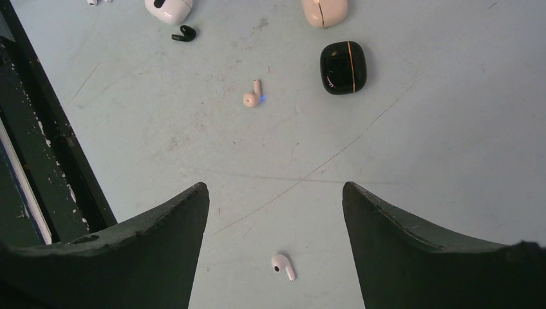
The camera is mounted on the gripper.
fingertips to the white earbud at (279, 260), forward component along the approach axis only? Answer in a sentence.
The fingertips would draw even with the white earbud at (279, 260) after a forward move of 0.015 m.
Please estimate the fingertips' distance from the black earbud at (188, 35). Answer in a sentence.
The black earbud at (188, 35) is located 0.251 m from the end effector's fingertips.
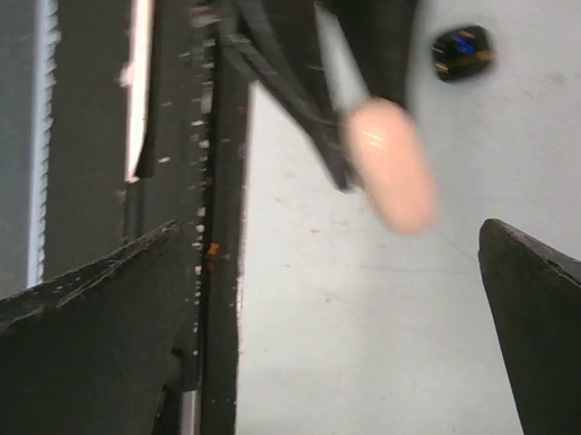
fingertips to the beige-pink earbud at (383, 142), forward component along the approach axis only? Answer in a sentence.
The fingertips would draw even with the beige-pink earbud at (383, 142) after a forward move of 0.041 m.
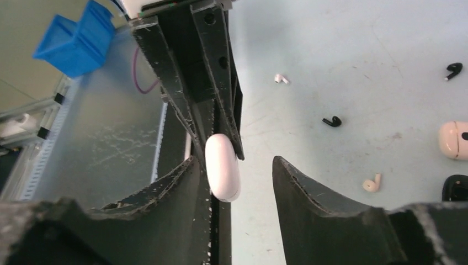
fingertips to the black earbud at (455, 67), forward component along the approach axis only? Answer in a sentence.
The fingertips would draw even with the black earbud at (455, 67) after a forward move of 0.229 m.
